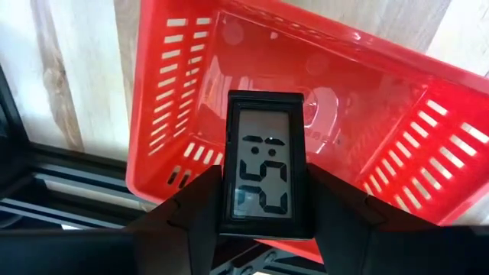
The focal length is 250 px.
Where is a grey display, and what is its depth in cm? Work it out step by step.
Location: (262, 191)
Opposite edges: (262, 216), (264, 110)
Span in pixels = sqrt((264 - 262)^2 + (216 - 110)^2) = 106 px
Real span: about 4.2 cm
Distance = focal length * real span / span in pixels = 250 * 4.2 / 106 = 9.9 cm
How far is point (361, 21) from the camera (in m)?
0.131
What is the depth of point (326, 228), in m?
0.081
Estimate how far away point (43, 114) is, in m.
0.200
